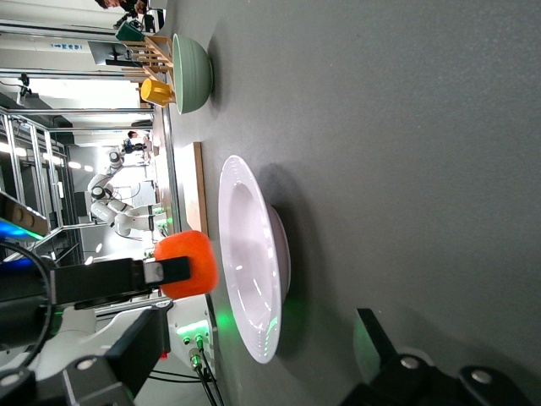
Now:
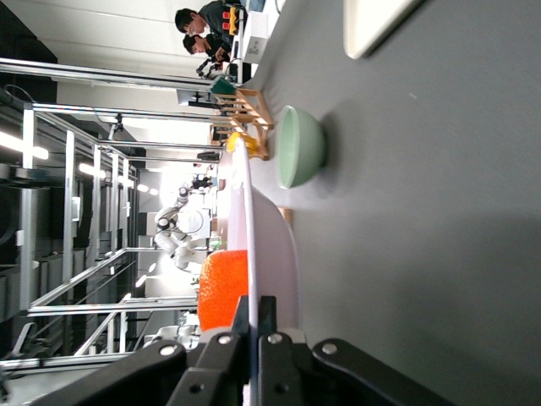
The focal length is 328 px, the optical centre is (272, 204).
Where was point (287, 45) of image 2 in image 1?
out of view
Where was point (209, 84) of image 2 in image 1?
[116, 32]
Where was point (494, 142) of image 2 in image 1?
[286, 22]
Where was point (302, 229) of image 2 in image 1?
[208, 156]
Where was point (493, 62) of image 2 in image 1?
out of view
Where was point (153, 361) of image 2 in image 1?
on the gripper
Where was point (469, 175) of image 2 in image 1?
[279, 54]
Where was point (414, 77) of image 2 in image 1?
out of view
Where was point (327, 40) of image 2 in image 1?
out of view
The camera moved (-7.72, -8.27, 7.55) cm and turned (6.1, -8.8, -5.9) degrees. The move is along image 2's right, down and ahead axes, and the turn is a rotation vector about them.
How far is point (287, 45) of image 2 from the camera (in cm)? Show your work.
Match in image 1: out of view, so can't triangulate
Depth ≈ 77.7 cm
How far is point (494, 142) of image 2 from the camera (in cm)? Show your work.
Match in image 1: (286, 22)
Lens distortion: small
Without the rotation = (286, 22) rotated by (-6.1, 8.8, 5.9) degrees = (352, 67)
Parallax in x = 352 - 494 = -142 px
Pixels from centre = 352 - 272 = 80 px
Depth = (focal length × move right - pixels from centre × move ahead) / parallax = (328 × (-7.72) - 80 × 7.55) / (-142) = (-2532.16 - 604) / (-142) = -3136.16 / (-142) = 22.1 cm
